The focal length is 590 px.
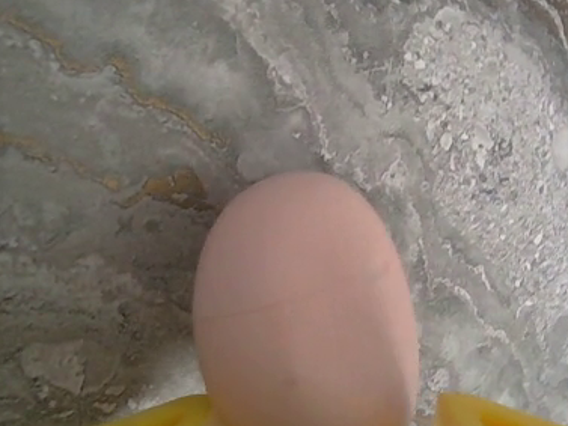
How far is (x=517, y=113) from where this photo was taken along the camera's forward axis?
149 millimetres

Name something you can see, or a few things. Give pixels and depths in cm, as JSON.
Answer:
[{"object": "pink case", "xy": [306, 325], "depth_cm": 7.4}]

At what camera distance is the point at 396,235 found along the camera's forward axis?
0.431 ft

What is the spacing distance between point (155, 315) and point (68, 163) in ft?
0.098

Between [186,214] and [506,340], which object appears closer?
[186,214]

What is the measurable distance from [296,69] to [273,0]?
13 millimetres

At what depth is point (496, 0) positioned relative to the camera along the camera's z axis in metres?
0.140

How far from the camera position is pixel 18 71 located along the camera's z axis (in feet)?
0.285

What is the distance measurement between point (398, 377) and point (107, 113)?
0.059 meters

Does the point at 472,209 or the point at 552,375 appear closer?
the point at 472,209

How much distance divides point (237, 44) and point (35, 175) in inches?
1.60

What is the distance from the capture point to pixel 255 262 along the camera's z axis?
78 millimetres

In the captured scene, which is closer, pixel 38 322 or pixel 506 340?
pixel 38 322

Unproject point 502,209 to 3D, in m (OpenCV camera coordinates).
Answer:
(0.057, -0.001, 0.150)

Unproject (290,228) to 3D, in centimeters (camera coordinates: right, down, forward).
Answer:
(0.1, 0.2, 8.0)

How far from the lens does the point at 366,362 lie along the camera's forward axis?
7.5 cm

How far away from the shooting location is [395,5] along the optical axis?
0.123 meters

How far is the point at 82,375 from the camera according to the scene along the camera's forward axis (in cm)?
9.8
